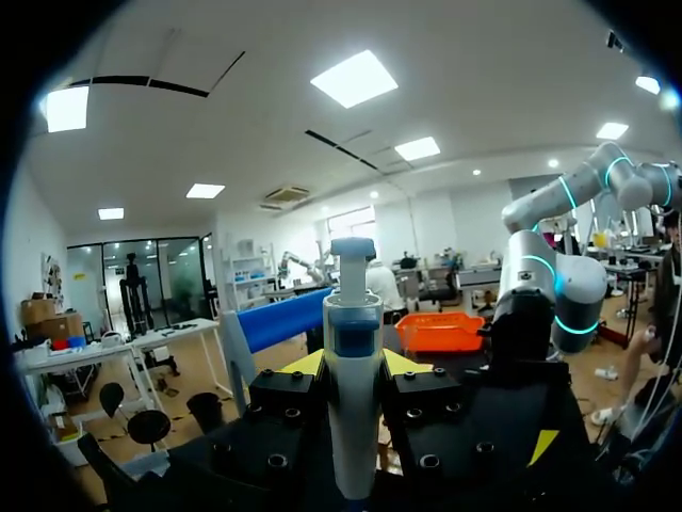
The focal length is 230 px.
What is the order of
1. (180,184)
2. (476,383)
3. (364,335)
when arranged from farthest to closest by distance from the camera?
(180,184), (476,383), (364,335)

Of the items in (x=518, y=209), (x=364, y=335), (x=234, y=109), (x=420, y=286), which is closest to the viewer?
(x=364, y=335)

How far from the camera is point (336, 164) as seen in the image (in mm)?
3348

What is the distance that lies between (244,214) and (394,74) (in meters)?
4.547

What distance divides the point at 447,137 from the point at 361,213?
3.391m

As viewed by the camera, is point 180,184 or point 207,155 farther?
point 180,184

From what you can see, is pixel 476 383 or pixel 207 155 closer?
pixel 476 383

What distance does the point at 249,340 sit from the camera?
0.308m

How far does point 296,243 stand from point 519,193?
591.5 cm

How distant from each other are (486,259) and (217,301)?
20.597ft

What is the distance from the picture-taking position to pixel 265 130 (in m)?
2.063

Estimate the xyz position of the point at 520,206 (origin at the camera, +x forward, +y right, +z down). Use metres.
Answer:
(0.497, 0.480, -0.172)

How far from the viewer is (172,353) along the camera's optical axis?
2.629 meters

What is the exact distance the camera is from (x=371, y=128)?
2.393 meters

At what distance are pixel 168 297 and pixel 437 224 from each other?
22.290ft

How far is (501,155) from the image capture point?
2.924 meters

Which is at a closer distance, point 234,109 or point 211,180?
point 234,109

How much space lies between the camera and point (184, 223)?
4.458 m

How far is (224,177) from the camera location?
114.88 inches

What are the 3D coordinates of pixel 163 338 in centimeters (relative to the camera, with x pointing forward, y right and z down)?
(111.7, -131.9, 50.2)

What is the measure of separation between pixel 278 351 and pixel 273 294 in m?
0.896

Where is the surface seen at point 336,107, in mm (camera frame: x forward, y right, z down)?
(1898, -160, -1636)

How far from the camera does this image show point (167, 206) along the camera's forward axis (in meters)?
3.184
